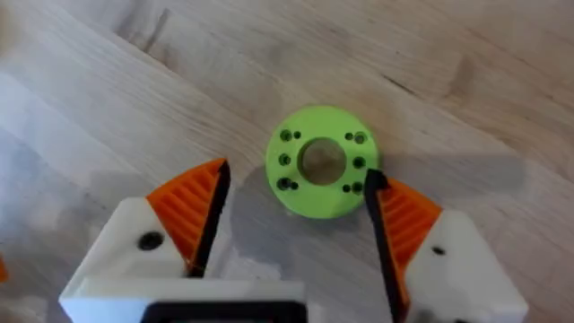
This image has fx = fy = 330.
Operator: how far away is the point at 8,116 from the camera in this shot
Report lengths in inches.
Robot: 12.6 inches.
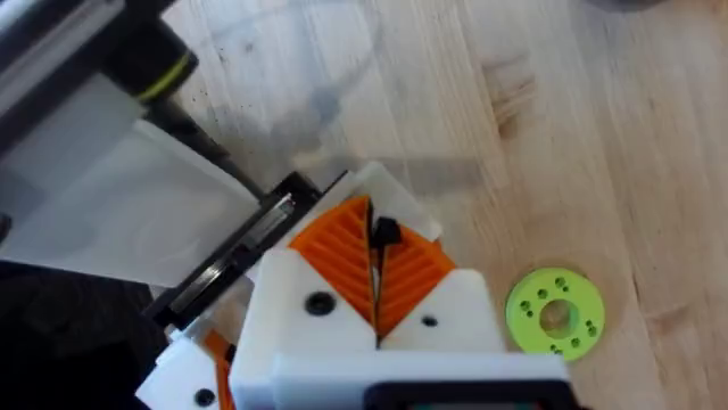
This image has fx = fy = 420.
Operator: how far away is the point at 102,313 from the camera in this shot
Report lengths in inches.
Robot: 38.2 inches.
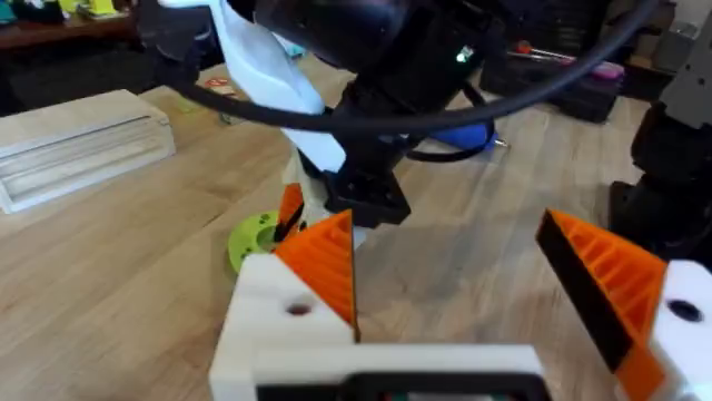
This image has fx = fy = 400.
Operator: how far away is the point at 445,81 from the camera in this shot
Report lengths in inches.
Robot: 8.9 inches.
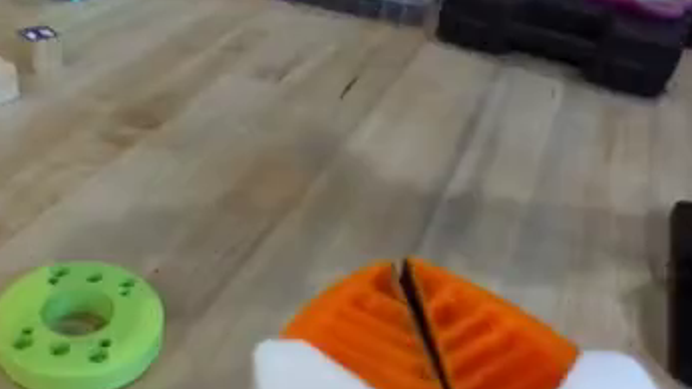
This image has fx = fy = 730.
Operator: how far away is the point at 77,29 from the camera in this shot
Report lengths in inches.
Robot: 28.1 inches.
